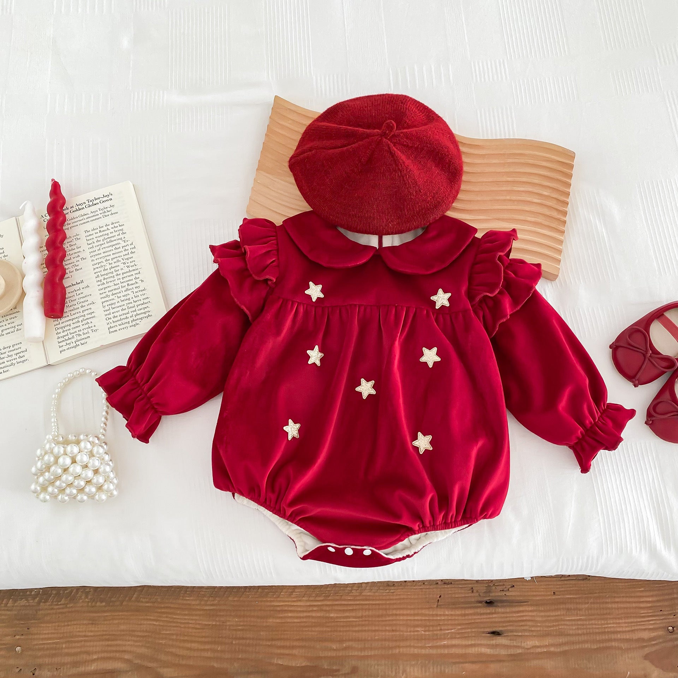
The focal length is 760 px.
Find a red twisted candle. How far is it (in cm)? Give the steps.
Location: (55, 254)
Endpoints: (53, 317), (56, 182)
Span in the image = √((56 - 53)² + (317 - 182)²) = 135 px
Actual span ≈ 16.1 cm
Depth = focal length × actual span / span in the image = 760 × 16.1 / 135 = 90.6 cm
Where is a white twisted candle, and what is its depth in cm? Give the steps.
Location: (32, 276)
Endpoints: (29, 201), (34, 341)
Span in the image = √((34 - 29)² + (341 - 201)²) = 140 px
Actual span ≈ 16.5 cm
Depth = focal length × actual span / span in the image = 760 × 16.5 / 140 = 89.6 cm
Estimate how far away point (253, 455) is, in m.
0.808
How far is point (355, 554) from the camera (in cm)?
81.1
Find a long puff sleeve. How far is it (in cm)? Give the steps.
Location: (543, 360)
Endpoints: (480, 248), (596, 453)
Span in the image = √((596 - 480)² + (453 - 248)²) = 236 px
Actual span ≈ 25.4 cm
Depth = focal length × actual span / span in the image = 760 × 25.4 / 236 = 81.8 cm
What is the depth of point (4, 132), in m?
0.957
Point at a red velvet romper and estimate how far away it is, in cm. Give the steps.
Location: (367, 382)
Endpoints: (110, 370), (631, 411)
Span in the image = √((631 - 110)² + (411 - 370)²) = 523 px
Actual span ≈ 56.5 cm
Depth = focal length × actual span / span in the image = 760 × 56.5 / 523 = 82.1 cm
